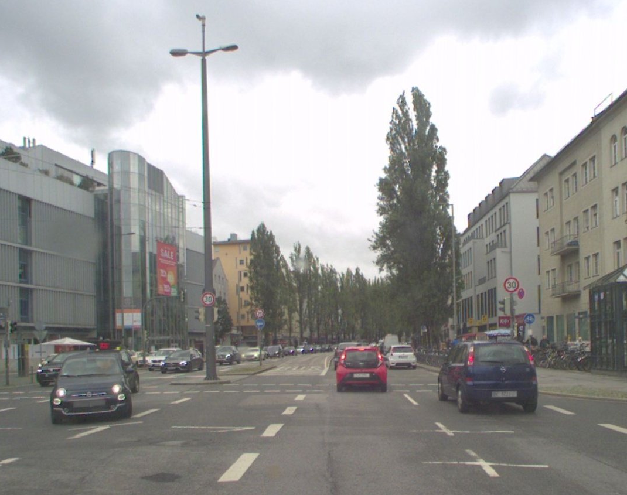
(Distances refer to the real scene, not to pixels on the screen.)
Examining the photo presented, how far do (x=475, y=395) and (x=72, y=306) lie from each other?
6300 centimetres

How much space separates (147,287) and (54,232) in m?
12.0

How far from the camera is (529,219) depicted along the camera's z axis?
224 ft

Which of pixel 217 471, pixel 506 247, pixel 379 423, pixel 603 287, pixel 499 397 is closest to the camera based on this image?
pixel 217 471

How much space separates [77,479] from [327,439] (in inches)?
147

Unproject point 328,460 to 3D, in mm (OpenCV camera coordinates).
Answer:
(205, 2754, 7136)

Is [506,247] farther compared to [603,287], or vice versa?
[506,247]

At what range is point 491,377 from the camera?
11.3 metres

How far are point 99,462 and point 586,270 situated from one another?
47.7 m

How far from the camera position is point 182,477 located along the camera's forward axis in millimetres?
6486

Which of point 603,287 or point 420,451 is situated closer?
point 420,451

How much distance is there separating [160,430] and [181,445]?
64.9 inches

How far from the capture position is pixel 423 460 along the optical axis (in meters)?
6.97

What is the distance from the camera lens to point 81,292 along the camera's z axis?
223 ft

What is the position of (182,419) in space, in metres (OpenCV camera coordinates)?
(-2.74, 3.57, 11.63)

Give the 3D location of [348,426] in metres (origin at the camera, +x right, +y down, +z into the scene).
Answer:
(0.66, 3.23, 10.01)

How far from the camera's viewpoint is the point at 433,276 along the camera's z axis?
60816mm

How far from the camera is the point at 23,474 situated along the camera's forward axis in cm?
677

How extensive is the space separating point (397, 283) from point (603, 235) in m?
26.2

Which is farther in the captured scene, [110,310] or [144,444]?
[110,310]

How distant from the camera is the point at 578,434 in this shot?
8603mm

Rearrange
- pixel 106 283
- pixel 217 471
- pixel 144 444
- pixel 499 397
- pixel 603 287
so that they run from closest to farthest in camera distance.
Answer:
pixel 217 471 → pixel 144 444 → pixel 499 397 → pixel 603 287 → pixel 106 283

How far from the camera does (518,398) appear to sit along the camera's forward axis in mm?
11089
